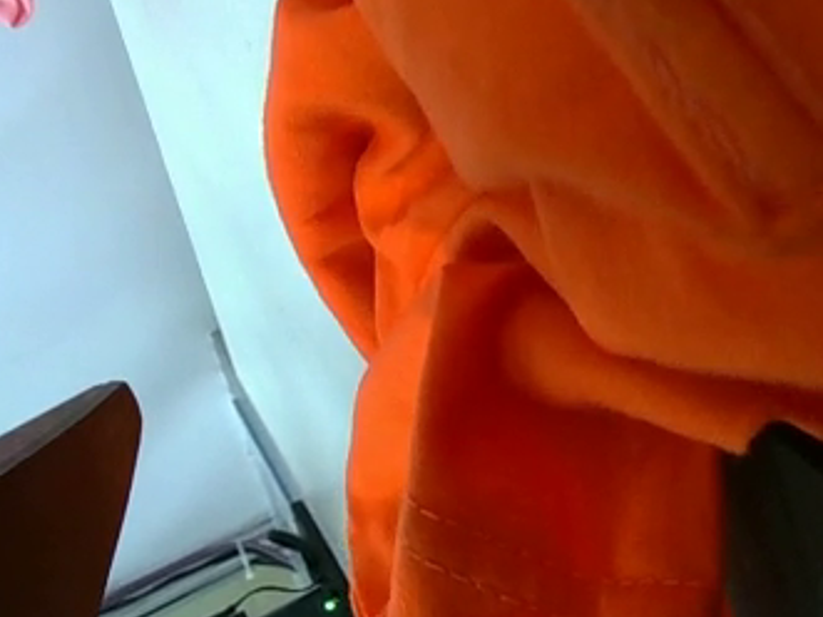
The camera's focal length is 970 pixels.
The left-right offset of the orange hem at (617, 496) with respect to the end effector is 2.6 cm to the right.
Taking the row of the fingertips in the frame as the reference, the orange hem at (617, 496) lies below it.
